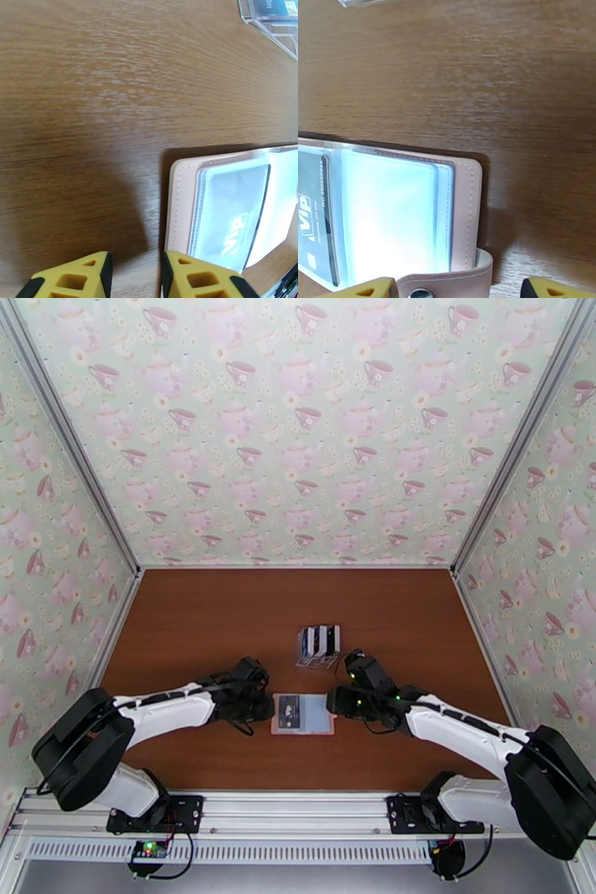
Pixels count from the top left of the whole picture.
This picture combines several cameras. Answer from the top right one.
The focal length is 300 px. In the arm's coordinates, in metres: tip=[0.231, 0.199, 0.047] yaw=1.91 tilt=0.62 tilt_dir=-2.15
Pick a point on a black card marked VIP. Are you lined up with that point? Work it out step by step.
Black card marked VIP: pixel (307, 212)
Where the gripper would land if it went straight down: (510, 243)
Offset right in the image ≈ -0.132 m
Offset up in the image ≈ -0.001 m
Image right, in the arm's axes = (cos(yaw), sin(yaw)) = (cos(1.91), sin(1.91)) = (-0.333, 0.943)
Image up, in the arm's axes = (-sin(yaw), cos(yaw)) = (-0.943, -0.333)
Move = offset right × image right + offset up × image up = -0.132 × (-0.333, 0.943) + (-0.001) × (-0.943, -0.333) = (0.045, -0.124) m
Target = tip + move = (0.231, 0.199) + (0.045, -0.124) = (0.276, 0.075) m
Distance to move = √(0.045² + (-0.124)²) = 0.132 m
Lined up (within 0.02 m)? 0.132 ≥ 0.02, so no
